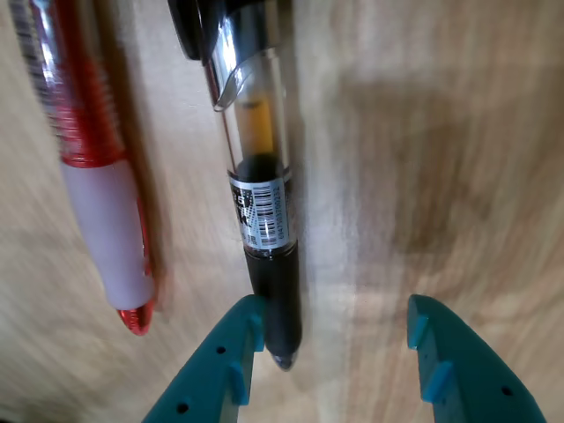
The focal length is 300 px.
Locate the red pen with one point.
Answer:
[96, 185]

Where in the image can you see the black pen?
(264, 221)

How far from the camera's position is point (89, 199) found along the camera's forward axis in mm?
130

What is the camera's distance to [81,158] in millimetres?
122
